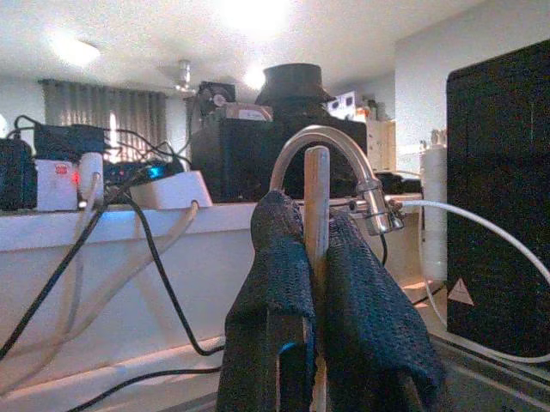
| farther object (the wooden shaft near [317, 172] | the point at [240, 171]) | The point at [240, 171]. |
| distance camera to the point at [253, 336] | 61 millimetres. |
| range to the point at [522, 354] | 482 millimetres. |
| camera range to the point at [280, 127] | 642 millimetres. |
